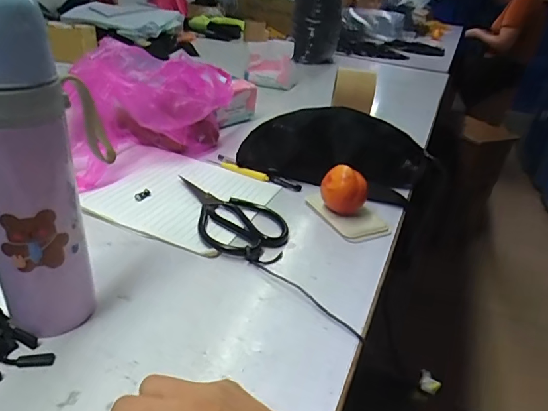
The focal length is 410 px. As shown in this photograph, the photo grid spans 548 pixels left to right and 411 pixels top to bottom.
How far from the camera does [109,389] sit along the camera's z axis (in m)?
0.291

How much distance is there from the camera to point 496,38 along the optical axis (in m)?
2.451

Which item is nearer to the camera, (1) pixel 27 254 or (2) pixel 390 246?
(1) pixel 27 254

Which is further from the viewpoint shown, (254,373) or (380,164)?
(380,164)

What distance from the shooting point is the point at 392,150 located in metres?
0.596

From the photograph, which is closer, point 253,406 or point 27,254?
point 253,406

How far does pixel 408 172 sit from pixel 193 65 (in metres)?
0.356

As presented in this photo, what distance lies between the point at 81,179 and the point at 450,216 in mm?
1723

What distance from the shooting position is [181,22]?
1328 mm

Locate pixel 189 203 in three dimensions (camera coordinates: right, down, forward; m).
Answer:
(-0.104, -0.002, 0.504)

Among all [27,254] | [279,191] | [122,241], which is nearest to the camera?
[27,254]

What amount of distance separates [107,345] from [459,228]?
189.2 centimetres

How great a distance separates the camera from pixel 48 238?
11.19 inches

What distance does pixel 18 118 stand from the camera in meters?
0.240

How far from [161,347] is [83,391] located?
0.201 feet

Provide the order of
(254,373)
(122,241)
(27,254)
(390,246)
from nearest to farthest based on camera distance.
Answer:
(27,254)
(254,373)
(122,241)
(390,246)

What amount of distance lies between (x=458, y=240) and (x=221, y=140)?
1619 millimetres

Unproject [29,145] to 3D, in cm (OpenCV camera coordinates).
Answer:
(-15.7, -3.8, 26.2)

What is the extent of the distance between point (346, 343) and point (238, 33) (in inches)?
58.88

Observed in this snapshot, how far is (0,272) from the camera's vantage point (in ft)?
0.985

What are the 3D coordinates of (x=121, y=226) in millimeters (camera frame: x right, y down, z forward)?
(-170, 23, 456)

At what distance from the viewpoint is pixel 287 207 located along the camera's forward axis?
20.52 inches

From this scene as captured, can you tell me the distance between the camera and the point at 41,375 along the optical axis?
0.969 ft
